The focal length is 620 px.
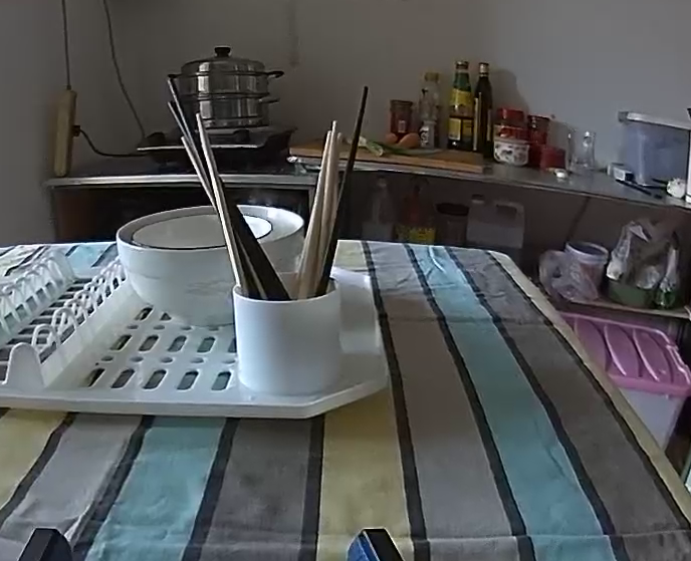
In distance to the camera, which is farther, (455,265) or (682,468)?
(682,468)

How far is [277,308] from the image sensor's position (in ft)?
1.17

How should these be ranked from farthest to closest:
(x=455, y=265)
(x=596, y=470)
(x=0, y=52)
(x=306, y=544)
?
(x=0, y=52) > (x=455, y=265) > (x=596, y=470) > (x=306, y=544)

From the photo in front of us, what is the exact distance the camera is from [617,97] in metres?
1.60

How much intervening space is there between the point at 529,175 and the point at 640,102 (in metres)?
0.54

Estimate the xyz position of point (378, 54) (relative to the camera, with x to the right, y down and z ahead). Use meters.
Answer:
(0.118, -0.653, 1.715)

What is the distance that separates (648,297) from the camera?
1584mm

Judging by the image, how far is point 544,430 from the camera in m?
0.37

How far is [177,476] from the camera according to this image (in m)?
0.30

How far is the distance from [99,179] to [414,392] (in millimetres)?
1262

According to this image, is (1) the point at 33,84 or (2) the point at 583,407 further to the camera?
(1) the point at 33,84

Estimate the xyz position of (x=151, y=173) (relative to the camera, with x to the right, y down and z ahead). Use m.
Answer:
(-0.458, -0.270, 1.440)

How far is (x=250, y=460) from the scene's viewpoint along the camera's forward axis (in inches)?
12.63

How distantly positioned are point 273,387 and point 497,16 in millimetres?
1580

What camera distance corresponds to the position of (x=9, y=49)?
1.27 meters

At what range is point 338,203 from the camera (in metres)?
0.42

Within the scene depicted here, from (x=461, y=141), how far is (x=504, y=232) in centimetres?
27.5

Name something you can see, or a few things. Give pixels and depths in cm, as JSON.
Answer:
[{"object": "white dish rack", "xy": [29, 378], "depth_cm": 36.4}, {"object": "counter", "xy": [411, 168], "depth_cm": 133.0}, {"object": "white cup", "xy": [287, 338], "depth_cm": 36.1}]
